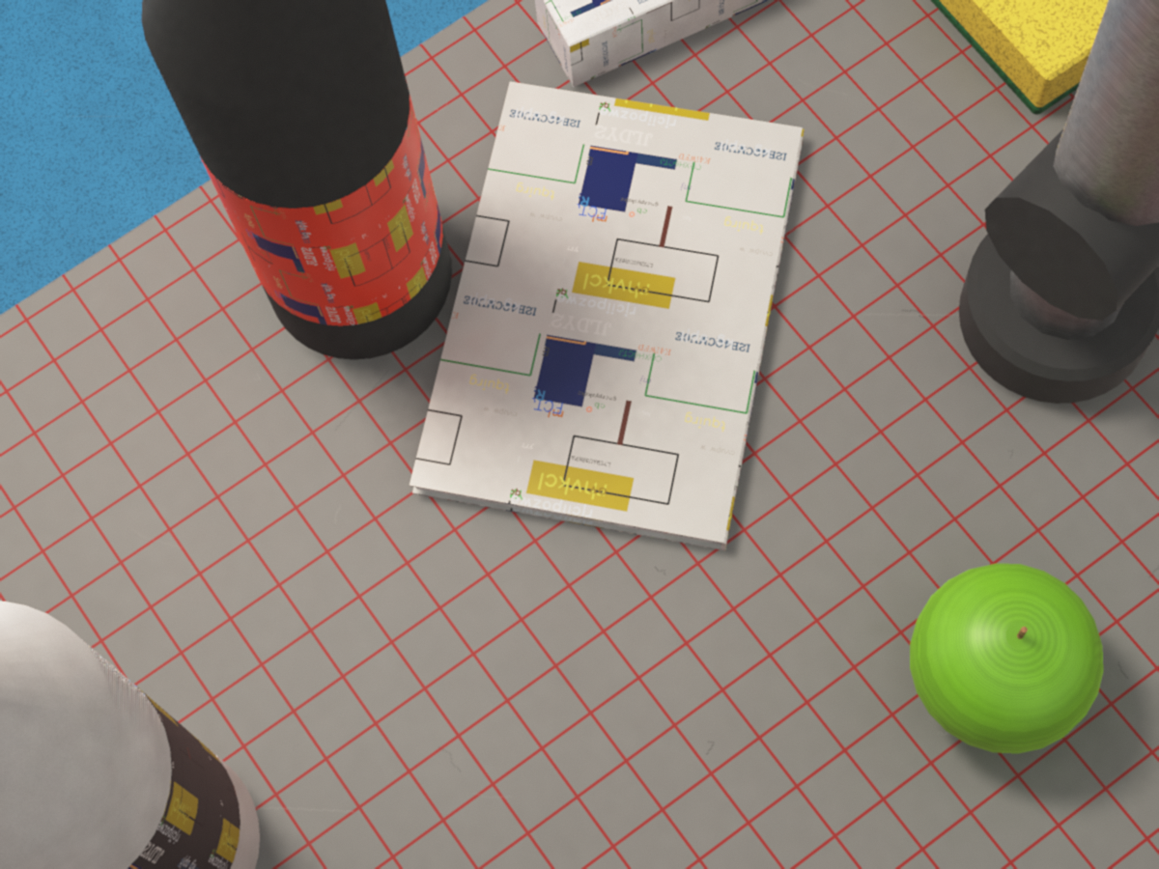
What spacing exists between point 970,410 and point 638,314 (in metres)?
0.16

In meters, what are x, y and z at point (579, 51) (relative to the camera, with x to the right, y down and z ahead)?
(0.000, -0.182, 0.924)

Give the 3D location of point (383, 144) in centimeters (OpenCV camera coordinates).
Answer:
(-7.6, -11.3, 75.3)

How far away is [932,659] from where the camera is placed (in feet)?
2.58

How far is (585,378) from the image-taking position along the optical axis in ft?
2.90

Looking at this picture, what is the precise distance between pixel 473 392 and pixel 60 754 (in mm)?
333

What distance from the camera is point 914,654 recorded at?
0.80 metres

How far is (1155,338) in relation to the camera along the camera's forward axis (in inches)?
35.11

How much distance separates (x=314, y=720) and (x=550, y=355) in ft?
0.64

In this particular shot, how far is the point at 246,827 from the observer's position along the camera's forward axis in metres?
0.81

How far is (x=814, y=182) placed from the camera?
3.044 ft

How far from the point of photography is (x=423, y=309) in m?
0.89

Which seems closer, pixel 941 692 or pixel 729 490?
pixel 941 692

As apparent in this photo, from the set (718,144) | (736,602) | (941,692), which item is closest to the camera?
(941,692)

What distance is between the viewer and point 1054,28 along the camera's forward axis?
91.0 cm

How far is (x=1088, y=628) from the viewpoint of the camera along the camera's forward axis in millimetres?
785

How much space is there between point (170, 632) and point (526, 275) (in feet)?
0.75

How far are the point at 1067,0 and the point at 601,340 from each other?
27.4cm

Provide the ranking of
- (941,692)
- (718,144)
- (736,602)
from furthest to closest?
(718,144) → (736,602) → (941,692)

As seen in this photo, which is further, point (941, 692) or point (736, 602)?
point (736, 602)

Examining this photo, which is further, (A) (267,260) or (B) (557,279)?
(B) (557,279)

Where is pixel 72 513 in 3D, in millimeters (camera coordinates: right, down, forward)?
(-231, 36, 887)

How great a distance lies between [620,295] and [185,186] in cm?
86.9
